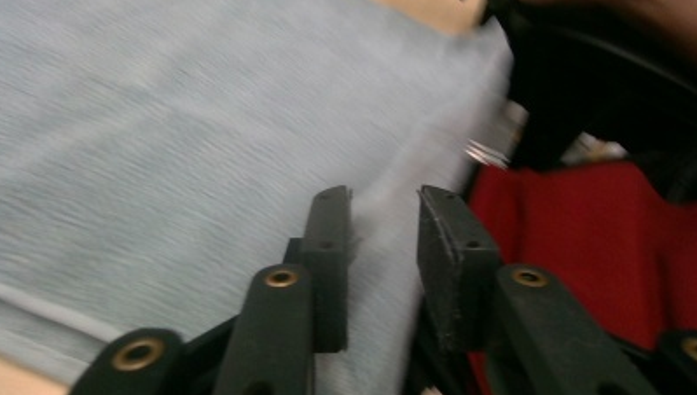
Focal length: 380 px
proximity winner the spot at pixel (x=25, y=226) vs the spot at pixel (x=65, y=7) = spot at pixel (x=25, y=226)
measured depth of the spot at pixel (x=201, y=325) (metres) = 0.147
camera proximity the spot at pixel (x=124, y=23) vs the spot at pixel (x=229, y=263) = spot at pixel (x=229, y=263)
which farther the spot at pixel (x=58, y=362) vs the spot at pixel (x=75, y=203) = spot at pixel (x=75, y=203)
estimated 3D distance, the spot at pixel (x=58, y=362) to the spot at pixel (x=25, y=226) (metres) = 0.060
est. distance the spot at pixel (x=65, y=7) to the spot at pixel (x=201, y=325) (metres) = 0.222
